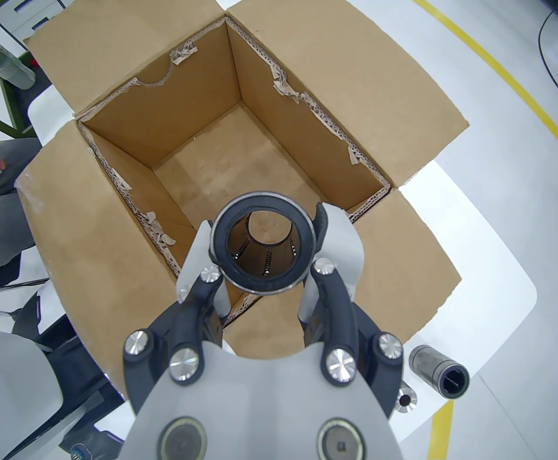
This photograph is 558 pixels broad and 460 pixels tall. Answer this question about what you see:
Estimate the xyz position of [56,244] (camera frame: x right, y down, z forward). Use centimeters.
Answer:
(-23.3, 2.5, 21.3)

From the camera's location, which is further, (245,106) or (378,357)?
(245,106)

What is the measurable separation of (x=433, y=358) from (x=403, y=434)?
0.513 feet

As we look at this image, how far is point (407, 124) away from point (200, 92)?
0.977 feet

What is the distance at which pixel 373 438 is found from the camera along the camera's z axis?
0.043 metres

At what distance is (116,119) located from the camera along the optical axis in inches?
10.45

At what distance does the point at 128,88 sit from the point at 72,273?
224mm

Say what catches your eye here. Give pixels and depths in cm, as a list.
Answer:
- steel bearing (220,247): 9.5 cm
- box (282,139): 36.2 cm

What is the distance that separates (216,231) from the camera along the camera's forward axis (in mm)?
95

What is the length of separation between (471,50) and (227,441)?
2.092 metres

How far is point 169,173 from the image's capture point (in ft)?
1.248

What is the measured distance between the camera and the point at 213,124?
0.392m

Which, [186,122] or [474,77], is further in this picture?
[474,77]

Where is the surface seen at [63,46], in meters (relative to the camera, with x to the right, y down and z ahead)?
(-0.249, -0.212, 0.220)

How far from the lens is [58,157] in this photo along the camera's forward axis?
226 mm

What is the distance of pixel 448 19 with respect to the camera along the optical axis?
120.7cm

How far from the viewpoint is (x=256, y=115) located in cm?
38.9

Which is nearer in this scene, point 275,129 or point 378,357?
point 378,357
